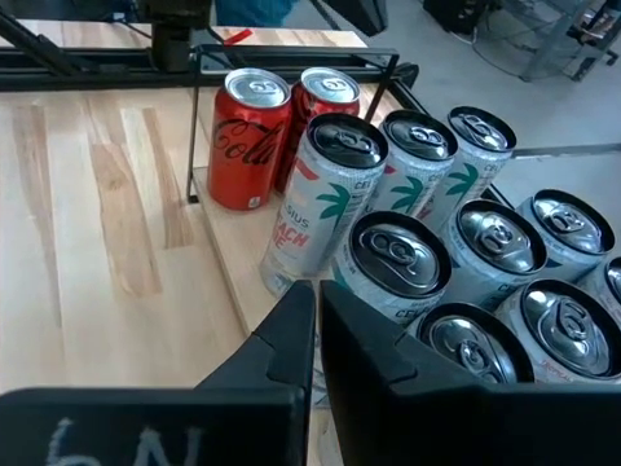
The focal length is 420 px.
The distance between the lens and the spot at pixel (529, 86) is 3.025 meters.
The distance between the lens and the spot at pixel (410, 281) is 0.204 meters.
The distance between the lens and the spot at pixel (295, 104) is 0.365 meters.
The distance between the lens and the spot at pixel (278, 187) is 0.422 meters.
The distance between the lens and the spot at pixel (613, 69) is 3.679 meters.
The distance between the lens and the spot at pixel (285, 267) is 0.329 meters.
